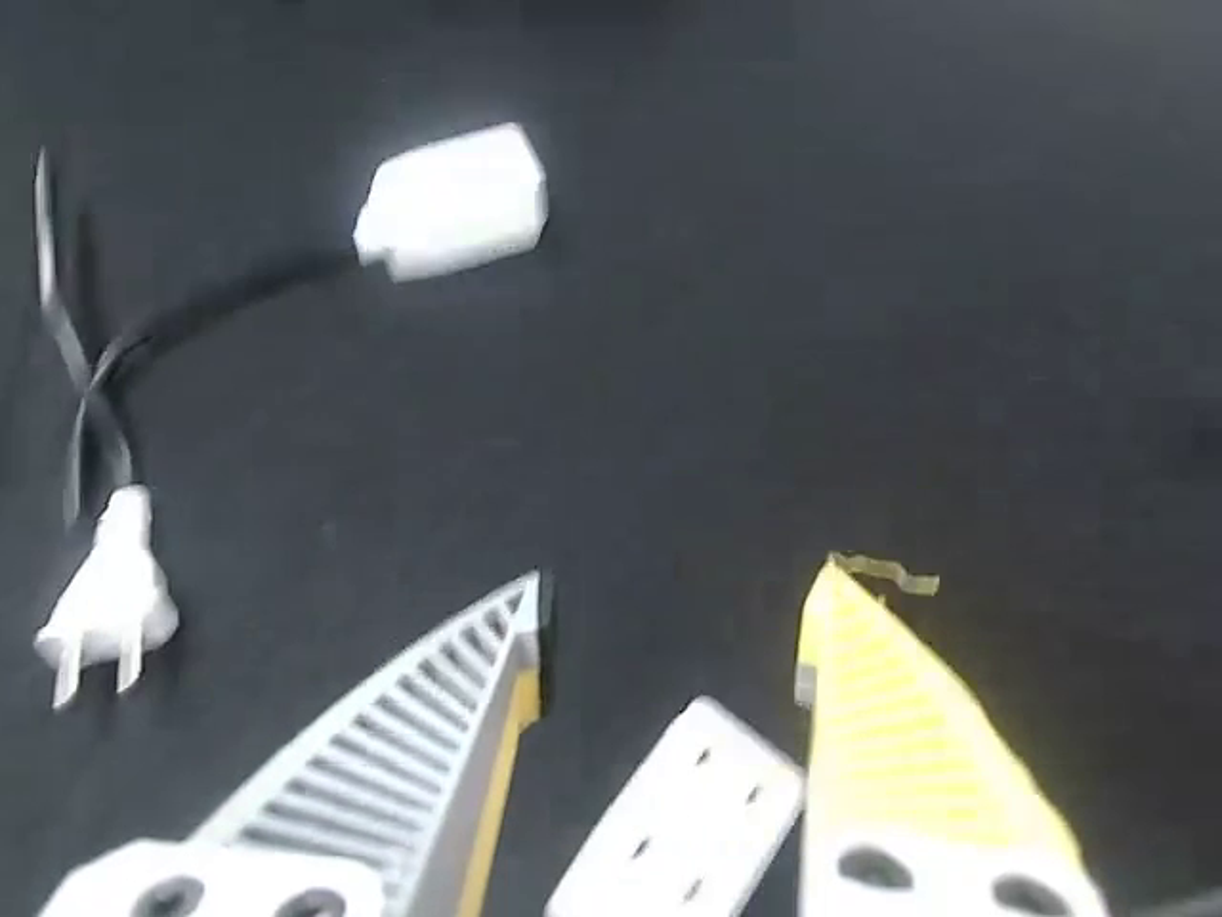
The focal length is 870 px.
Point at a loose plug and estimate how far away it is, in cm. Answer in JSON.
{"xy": [105, 612], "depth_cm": 19.6}
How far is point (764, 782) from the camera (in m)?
0.191
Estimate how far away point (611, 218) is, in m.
0.300
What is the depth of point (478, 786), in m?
0.095
